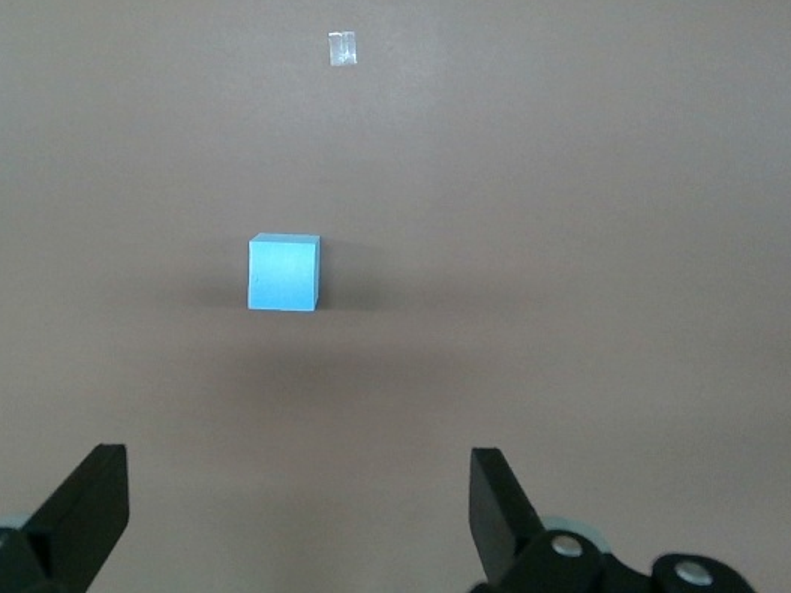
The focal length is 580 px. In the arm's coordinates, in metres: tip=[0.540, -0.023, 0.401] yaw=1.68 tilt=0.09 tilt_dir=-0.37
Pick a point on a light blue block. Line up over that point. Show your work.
Light blue block: at (284, 261)
Where the gripper would land: (344, 233)
Error right in the picture ~ -0.051 m
Error up in the picture ~ -0.016 m
Picture right, in the arm's axes = (cos(yaw), sin(yaw)) = (cos(1.68), sin(1.68)) = (-0.109, 0.994)
Picture up, in the arm's axes = (-sin(yaw), cos(yaw)) = (-0.994, -0.109)
Move = error right * picture right + error up * picture up = -0.051 * (-0.109, 0.994) + (-0.016) * (-0.994, -0.109) = (0.021, -0.049) m
Goal = tip + move = (0.540, -0.023) + (0.021, -0.049) = (0.561, -0.072) m
Distance to move = sqrt(0.021**2 + (-0.049)**2) = 0.053 m
Lined up before moving (within 0.02 m)? 0.053 >= 0.02, so no
